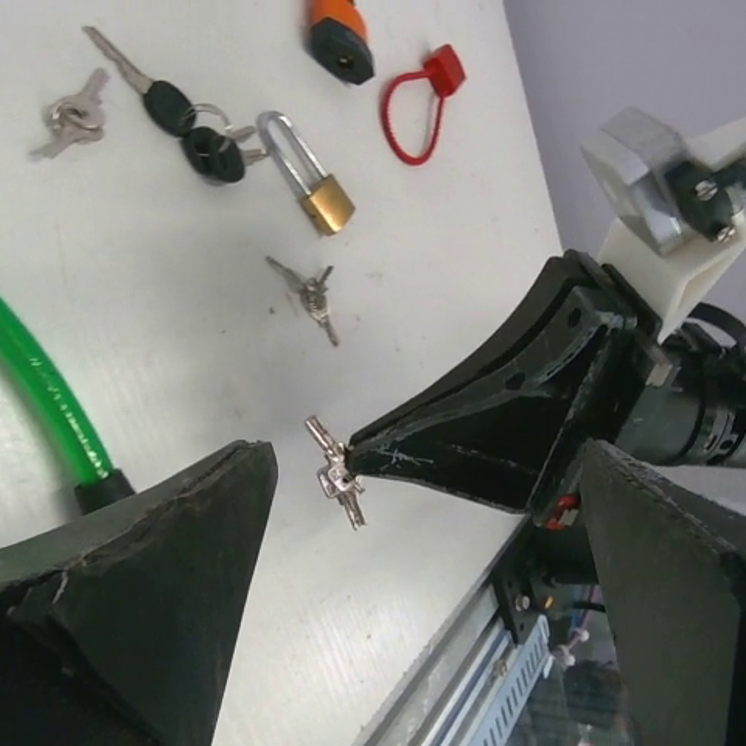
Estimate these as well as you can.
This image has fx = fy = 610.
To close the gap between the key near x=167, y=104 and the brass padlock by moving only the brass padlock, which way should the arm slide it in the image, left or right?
left
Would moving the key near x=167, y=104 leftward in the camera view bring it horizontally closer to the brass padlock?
no
